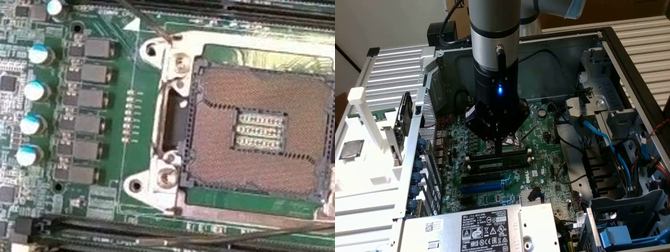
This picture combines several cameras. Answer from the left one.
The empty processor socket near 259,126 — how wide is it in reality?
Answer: approx. 58mm
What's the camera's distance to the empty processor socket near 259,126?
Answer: approx. 207mm
